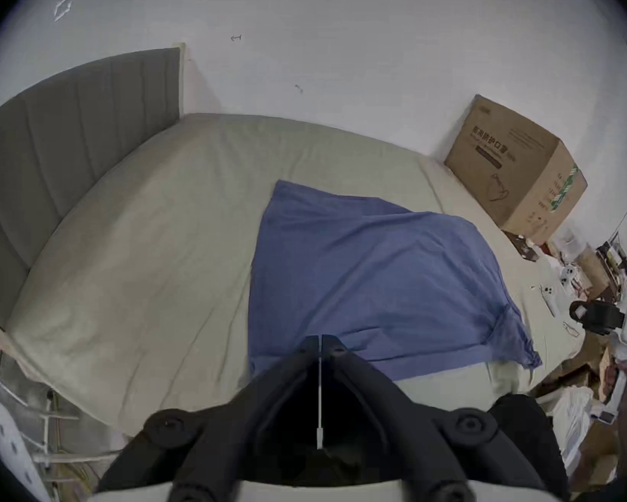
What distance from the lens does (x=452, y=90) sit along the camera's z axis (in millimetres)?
789

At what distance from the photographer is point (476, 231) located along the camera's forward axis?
59.7 cm

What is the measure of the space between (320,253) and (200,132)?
0.705 meters

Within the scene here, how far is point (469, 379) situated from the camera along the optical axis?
0.869ft

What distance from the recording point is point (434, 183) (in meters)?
0.789

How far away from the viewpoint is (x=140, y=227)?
34.1cm

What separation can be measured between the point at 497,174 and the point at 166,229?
1.239m

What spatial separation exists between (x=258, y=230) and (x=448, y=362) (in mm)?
410

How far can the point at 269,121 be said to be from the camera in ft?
2.857

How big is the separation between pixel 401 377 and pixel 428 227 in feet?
1.347

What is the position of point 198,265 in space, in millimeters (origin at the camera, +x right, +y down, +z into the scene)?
(-187, 24, 321)

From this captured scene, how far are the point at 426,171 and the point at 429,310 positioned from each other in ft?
2.555

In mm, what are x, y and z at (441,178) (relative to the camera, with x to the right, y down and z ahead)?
(597, -337, 868)

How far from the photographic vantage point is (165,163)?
19.75 inches

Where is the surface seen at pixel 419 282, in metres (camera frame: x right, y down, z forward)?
(0.207, 0.063, 0.390)

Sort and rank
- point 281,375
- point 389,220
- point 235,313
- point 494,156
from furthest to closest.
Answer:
point 494,156
point 389,220
point 235,313
point 281,375

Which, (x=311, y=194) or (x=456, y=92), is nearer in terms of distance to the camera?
(x=311, y=194)

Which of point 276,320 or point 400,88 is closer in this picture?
point 276,320

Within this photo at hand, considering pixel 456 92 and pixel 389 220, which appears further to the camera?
pixel 456 92

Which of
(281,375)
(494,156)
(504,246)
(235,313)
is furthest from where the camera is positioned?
(494,156)

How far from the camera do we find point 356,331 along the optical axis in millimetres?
298

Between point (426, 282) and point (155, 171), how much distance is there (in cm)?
72.2

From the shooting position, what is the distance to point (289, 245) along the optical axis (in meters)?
0.387
